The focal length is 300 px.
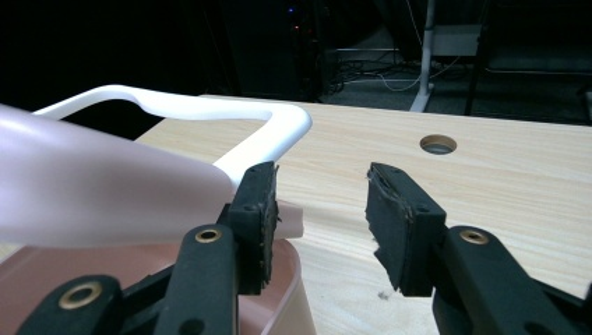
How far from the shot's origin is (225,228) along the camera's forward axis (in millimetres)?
70

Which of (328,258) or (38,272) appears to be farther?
(328,258)

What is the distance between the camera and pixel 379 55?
7.234 ft

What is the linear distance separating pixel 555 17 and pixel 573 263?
1.03m

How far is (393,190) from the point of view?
8.7 cm

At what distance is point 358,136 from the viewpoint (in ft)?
1.61

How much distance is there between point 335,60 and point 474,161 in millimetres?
1859

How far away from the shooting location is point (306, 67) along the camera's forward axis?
1815 mm

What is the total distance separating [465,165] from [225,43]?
1.63 m

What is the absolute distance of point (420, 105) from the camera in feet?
5.36

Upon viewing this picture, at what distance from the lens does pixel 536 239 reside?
300mm

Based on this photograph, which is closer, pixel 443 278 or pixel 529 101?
pixel 443 278

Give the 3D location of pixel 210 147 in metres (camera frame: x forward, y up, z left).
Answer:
(0.538, 0.037, 0.150)

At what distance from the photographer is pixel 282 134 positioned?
149 millimetres

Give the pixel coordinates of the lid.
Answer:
[84,189]

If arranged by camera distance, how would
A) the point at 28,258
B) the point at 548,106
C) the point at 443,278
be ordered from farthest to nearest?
the point at 548,106 → the point at 28,258 → the point at 443,278

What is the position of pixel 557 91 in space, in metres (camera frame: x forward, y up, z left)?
(1.545, 0.394, -1.352)

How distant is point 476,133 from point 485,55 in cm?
85.0
